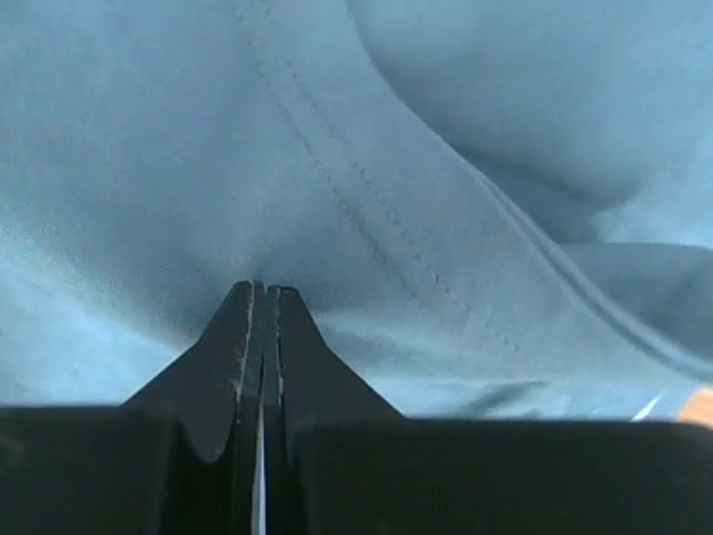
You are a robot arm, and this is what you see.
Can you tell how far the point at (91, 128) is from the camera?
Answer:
152 mm.
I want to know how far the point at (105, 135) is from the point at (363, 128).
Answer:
55 mm.
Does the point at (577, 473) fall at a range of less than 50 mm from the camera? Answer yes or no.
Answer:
Yes.
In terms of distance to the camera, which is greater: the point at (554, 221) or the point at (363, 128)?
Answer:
The point at (554, 221).
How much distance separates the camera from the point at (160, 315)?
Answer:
159 mm.
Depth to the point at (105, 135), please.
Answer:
152 mm.
